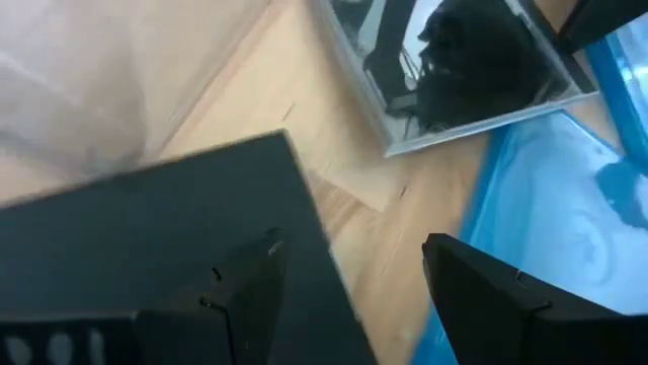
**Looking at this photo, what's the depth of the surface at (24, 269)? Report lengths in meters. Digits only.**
0.109

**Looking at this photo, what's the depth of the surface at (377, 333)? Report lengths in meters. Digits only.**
0.149

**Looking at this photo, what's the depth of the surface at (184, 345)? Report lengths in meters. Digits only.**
0.044

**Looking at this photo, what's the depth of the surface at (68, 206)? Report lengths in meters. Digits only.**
0.118

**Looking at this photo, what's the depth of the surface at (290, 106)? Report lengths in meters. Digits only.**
0.164

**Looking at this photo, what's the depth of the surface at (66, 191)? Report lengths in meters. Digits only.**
0.119

